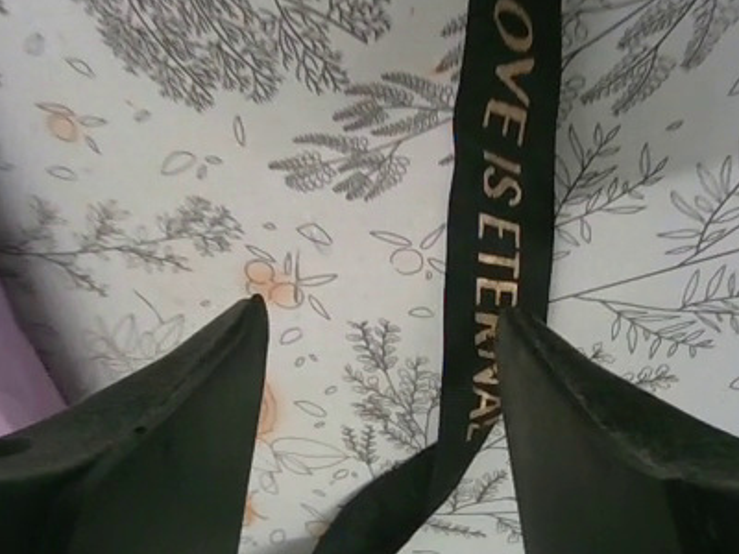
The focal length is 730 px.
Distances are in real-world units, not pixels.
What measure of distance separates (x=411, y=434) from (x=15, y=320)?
0.397 feet

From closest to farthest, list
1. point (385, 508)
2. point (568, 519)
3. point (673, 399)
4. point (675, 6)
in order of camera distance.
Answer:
point (568, 519), point (675, 6), point (673, 399), point (385, 508)

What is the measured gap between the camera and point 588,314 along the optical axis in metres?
0.176

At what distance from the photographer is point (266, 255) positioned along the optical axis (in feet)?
0.628

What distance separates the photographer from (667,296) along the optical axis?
0.167 metres

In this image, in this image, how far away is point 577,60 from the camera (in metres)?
0.141

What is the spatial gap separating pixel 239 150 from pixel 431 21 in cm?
5.8

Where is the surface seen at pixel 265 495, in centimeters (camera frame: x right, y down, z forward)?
(-3.5, 7.4, 25.4)

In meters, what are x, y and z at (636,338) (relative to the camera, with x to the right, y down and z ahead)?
(0.065, 0.015, 0.176)

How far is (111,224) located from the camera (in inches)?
7.87

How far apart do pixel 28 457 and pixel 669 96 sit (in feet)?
0.415

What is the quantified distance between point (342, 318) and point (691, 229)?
9.0cm

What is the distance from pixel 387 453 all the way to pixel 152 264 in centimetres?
8.9

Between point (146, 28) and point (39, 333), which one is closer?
point (146, 28)

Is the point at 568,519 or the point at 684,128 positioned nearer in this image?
the point at 568,519

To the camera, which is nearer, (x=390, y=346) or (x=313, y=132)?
(x=313, y=132)

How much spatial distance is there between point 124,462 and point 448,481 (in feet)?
0.486

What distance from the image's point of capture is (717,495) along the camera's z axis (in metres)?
0.049

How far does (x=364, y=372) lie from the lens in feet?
0.679

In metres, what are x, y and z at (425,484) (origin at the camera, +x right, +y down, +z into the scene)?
(0.017, 0.062, 0.221)

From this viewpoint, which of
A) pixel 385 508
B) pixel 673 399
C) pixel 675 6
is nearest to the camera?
pixel 675 6

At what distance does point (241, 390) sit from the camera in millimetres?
124

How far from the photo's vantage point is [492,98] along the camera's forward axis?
145 mm
